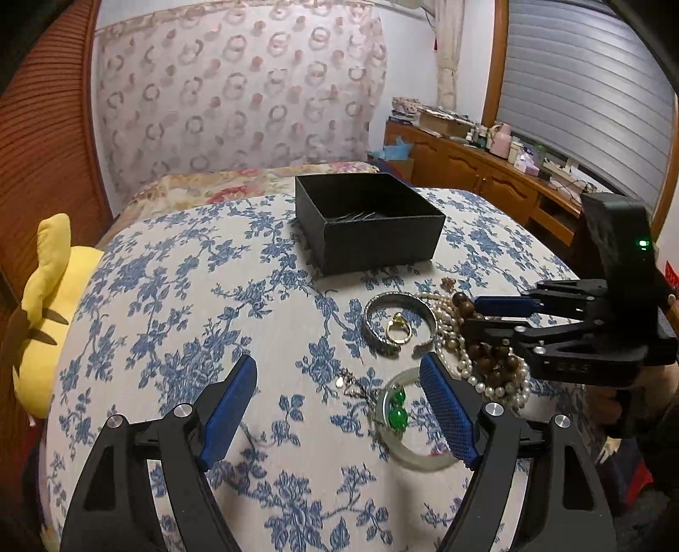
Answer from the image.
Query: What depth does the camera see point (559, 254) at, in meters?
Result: It's 0.982 meters away.
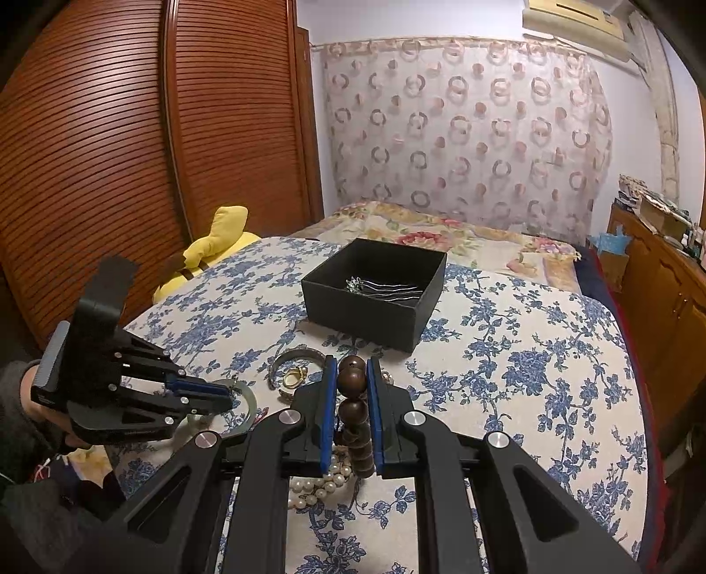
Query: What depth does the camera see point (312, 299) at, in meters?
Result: It's 0.293 meters away.
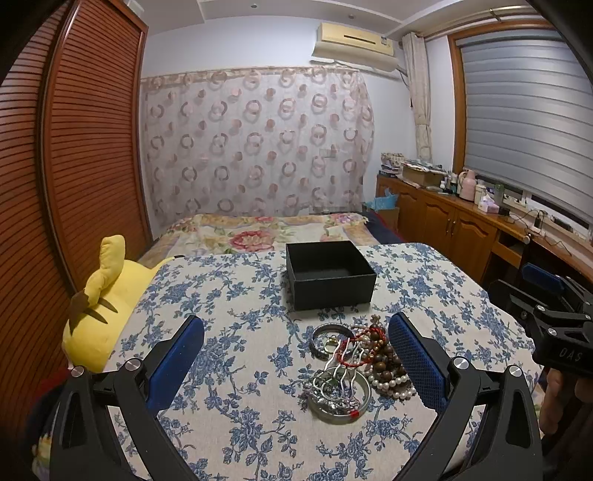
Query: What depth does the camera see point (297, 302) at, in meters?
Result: It's 0.335 meters away.
